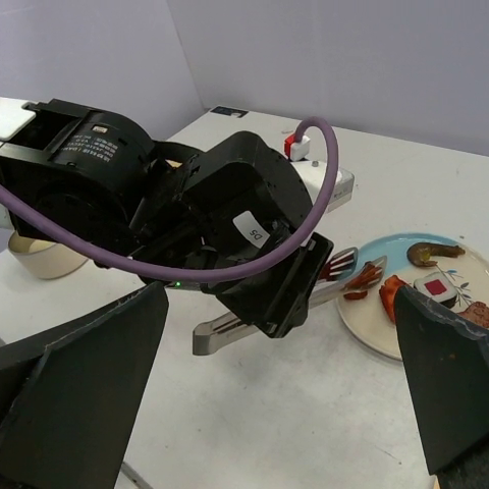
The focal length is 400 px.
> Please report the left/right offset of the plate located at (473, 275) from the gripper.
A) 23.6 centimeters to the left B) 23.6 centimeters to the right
B) 23.6 centimeters to the right
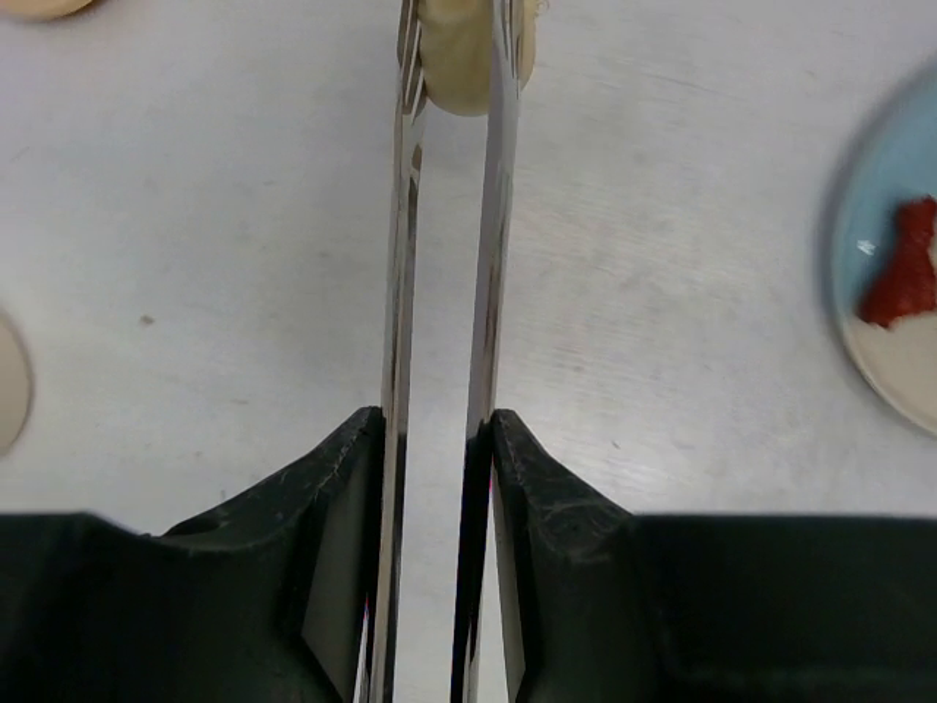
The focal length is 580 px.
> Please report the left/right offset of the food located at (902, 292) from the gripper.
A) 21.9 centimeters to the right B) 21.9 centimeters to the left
A) 21.9 centimeters to the right
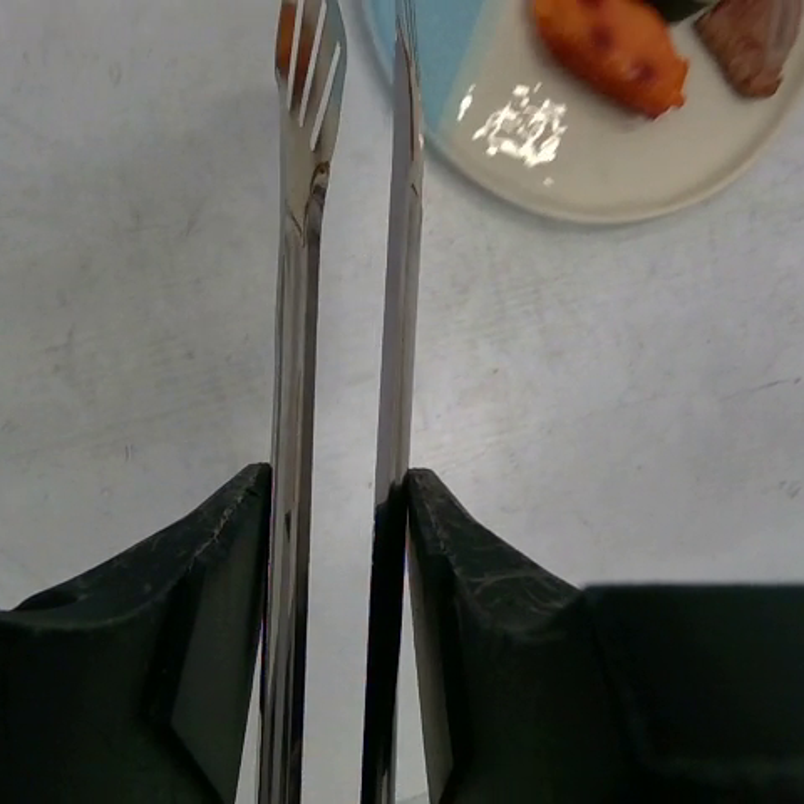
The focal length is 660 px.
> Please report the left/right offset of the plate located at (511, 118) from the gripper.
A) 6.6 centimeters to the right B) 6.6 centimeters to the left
A) 6.6 centimeters to the right
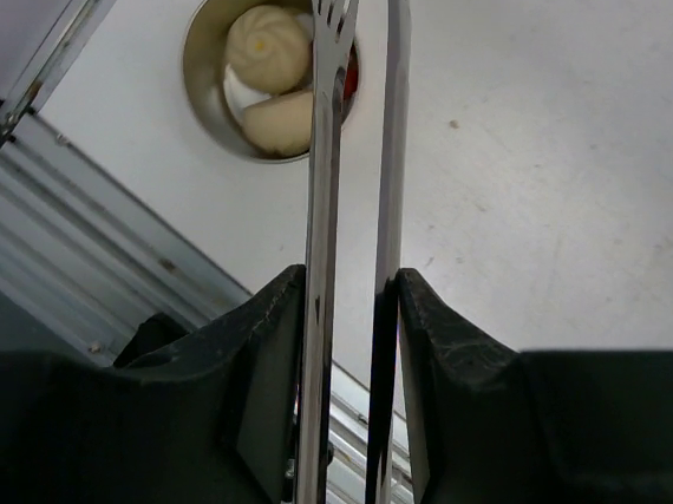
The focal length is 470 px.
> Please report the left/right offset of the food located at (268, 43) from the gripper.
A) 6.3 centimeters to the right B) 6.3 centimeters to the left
B) 6.3 centimeters to the left
